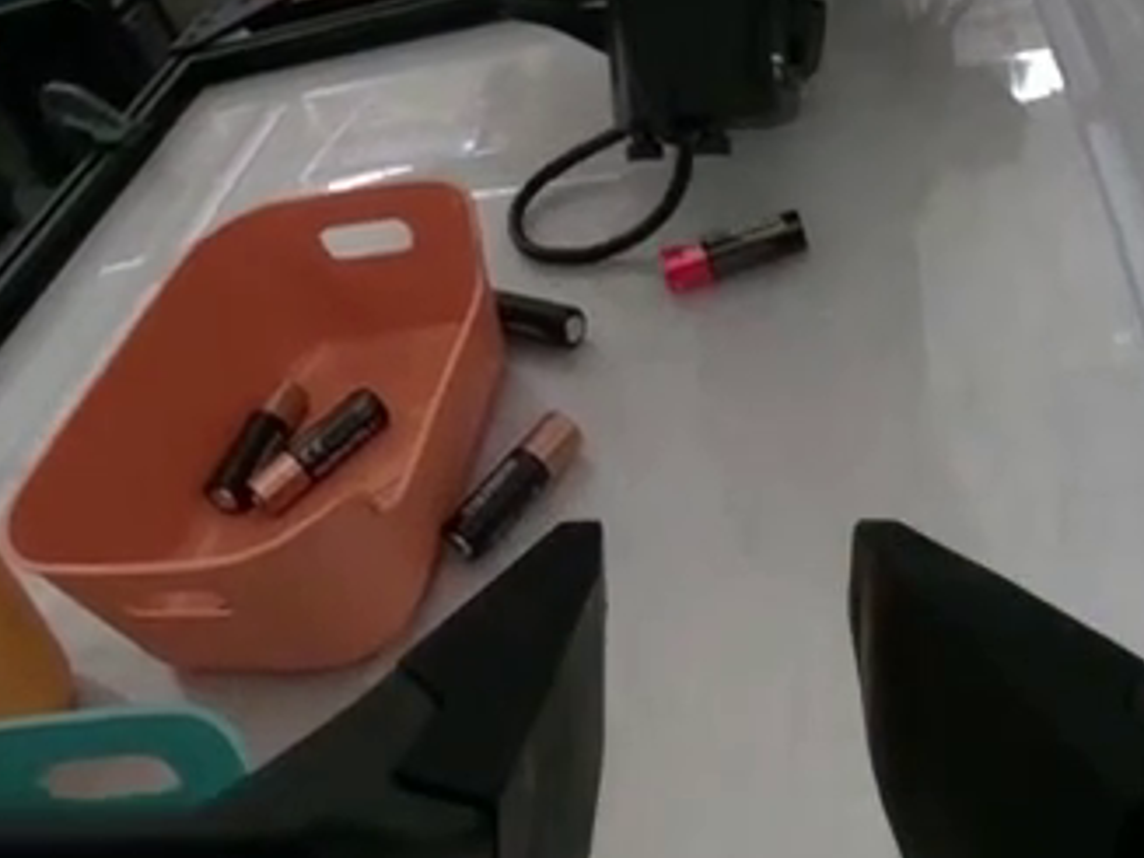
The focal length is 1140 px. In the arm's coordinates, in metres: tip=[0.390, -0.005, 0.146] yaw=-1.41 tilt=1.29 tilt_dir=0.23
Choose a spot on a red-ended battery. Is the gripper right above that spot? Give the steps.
Red-ended battery: at (736, 253)
Going straight down, the gripper lands: below the picture
Gap right in the picture ≈ 0.000 m
Gap up in the picture ≈ 0.253 m
Picture right, in the arm's axes = (cos(yaw), sin(yaw)) = (cos(-1.41), sin(-1.41)) = (0.160, -0.987)
Picture up, in the arm's axes = (-sin(yaw), cos(yaw)) = (0.987, 0.160)
Move = gap right · picture right + gap up · picture up = 0.000 · (0.160, -0.987) + 0.253 · (0.987, 0.160) = (0.250, 0.040) m
New position = tip + move = (0.390, -0.005) + (0.250, 0.040) = (0.640, 0.035) m
Length of the move = √(0.250² + 0.040²) = 0.253 m
Lined up (within 0.02 m)? 0.253 ≥ 0.02, so no
